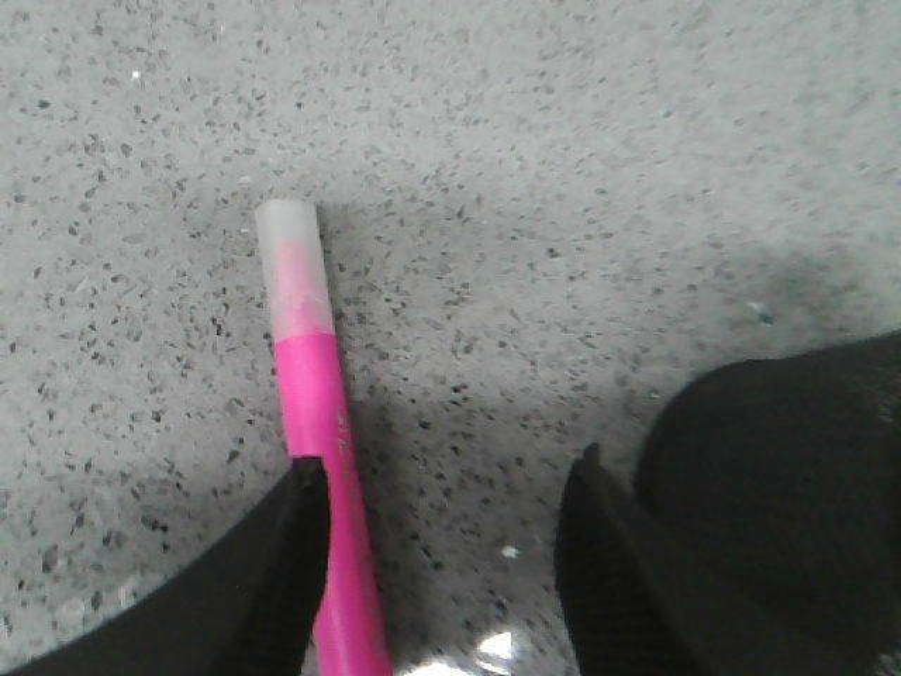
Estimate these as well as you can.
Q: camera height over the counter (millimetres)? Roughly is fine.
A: 180 mm
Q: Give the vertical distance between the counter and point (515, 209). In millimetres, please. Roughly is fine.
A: 0 mm
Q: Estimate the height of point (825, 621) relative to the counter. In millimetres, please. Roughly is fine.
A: 15 mm
